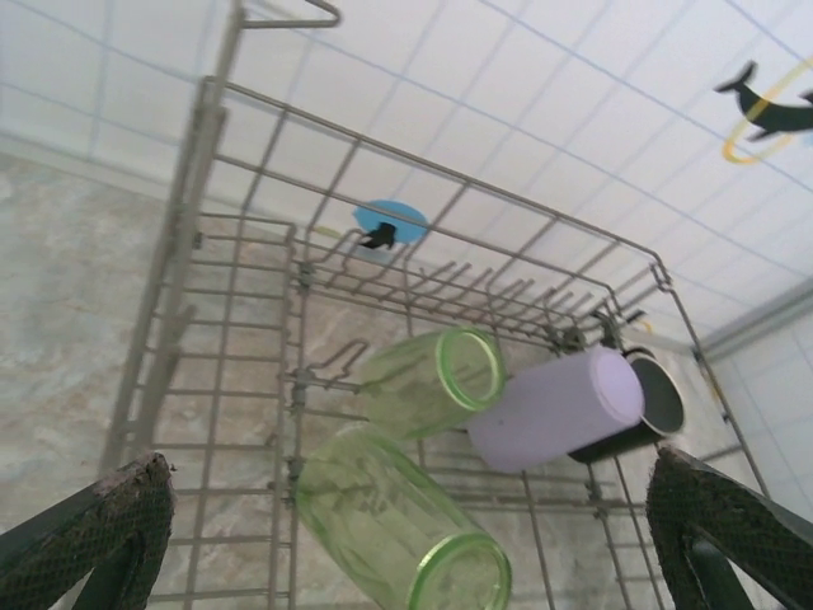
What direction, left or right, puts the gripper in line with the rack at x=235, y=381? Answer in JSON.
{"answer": "left"}
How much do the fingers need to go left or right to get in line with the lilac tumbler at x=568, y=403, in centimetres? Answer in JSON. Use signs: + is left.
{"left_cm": -11.9}
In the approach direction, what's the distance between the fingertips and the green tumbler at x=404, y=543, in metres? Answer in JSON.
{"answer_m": 0.098}
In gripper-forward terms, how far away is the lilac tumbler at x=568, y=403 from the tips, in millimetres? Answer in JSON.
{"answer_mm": 225}
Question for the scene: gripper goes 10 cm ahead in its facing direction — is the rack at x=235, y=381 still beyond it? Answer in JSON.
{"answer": true}
